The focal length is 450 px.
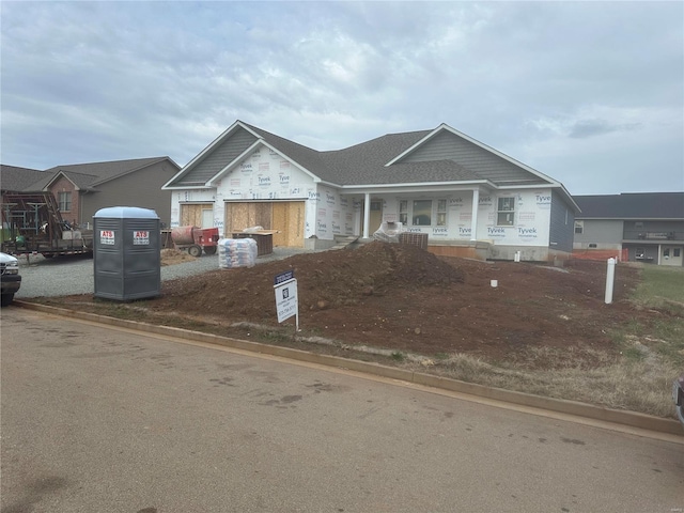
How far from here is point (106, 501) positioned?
9.98 feet

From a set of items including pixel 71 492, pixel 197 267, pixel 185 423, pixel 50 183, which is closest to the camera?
pixel 71 492

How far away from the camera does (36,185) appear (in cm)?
4131

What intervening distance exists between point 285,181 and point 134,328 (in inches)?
556

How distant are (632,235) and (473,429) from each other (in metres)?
53.0

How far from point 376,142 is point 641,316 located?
21063 mm

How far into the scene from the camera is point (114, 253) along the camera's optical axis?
10625mm

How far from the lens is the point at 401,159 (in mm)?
23719

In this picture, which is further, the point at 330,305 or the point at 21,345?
the point at 330,305

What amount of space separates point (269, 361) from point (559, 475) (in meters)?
4.31

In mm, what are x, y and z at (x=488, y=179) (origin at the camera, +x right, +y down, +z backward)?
(6856, -3615, -21188)

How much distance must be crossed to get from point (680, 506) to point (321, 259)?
9428 mm

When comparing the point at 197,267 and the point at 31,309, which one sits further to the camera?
the point at 197,267

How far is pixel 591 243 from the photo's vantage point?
49.5 m

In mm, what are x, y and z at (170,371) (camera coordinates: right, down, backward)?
(-2312, 1549, -6121)

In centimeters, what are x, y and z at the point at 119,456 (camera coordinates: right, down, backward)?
(-180, 162, -367)

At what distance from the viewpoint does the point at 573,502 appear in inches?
130

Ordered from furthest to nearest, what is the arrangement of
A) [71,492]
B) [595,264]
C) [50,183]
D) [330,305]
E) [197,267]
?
1. [50,183]
2. [595,264]
3. [197,267]
4. [330,305]
5. [71,492]

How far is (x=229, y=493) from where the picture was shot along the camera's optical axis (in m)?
3.20

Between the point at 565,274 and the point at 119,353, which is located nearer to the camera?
the point at 119,353

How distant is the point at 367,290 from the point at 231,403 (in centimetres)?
601

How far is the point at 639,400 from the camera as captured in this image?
5.19 m

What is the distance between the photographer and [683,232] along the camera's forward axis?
46.2 metres
